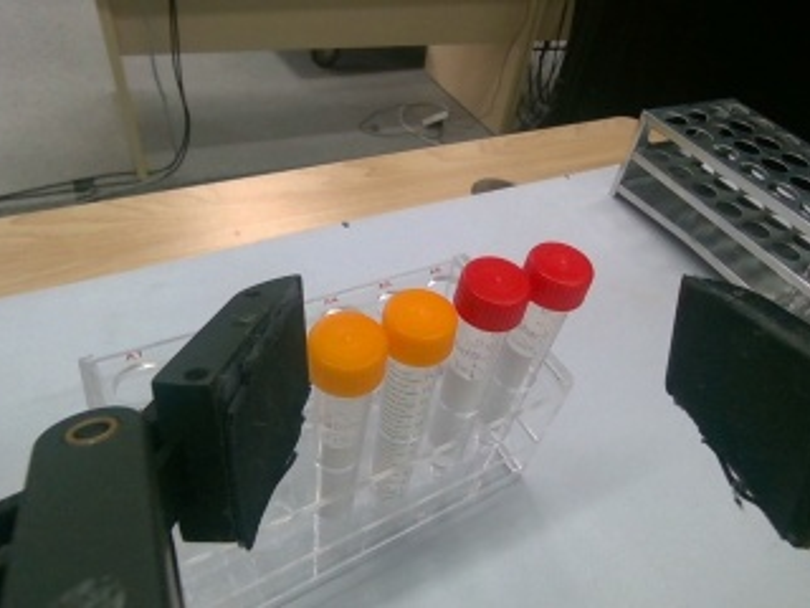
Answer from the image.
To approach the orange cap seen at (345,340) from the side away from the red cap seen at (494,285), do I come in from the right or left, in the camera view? left
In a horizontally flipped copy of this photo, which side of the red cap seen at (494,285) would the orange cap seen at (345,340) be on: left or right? right
